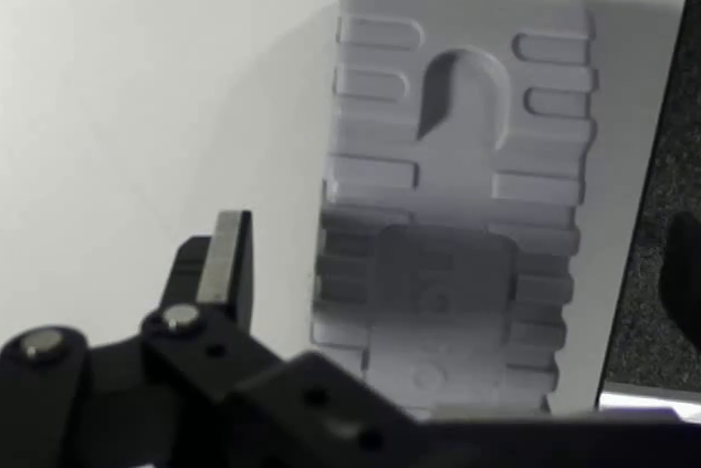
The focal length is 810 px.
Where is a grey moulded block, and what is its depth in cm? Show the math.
Location: (467, 79)
Edges: (323, 190), (573, 213)
Span in the image = √((573 − 323)² + (213 − 190)²) = 251 px
True span ≈ 5.6 cm
Distance = focal length × true span ÷ span in the image = 810 × 5.6 ÷ 251 = 18.1 cm
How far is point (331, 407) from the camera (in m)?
0.09
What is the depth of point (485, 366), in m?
0.19
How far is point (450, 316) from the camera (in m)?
0.18
